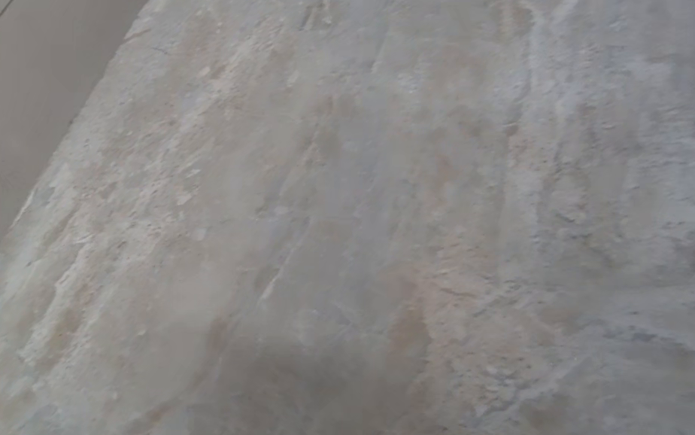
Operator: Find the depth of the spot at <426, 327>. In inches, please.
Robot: Maybe 7.5 inches.
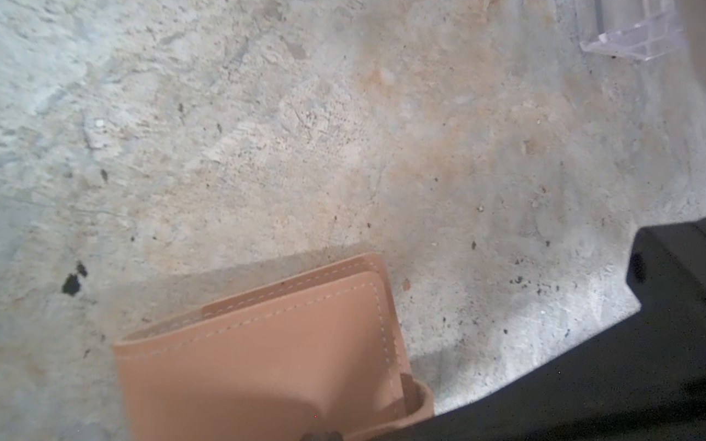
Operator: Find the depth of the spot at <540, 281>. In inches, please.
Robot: Maybe 6.4 inches.
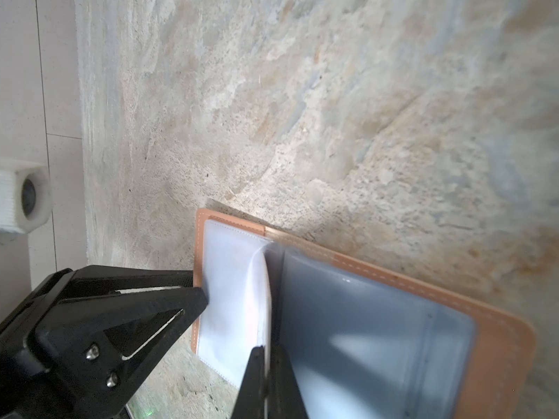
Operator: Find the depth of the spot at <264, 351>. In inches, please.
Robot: Maybe 3.2 inches.
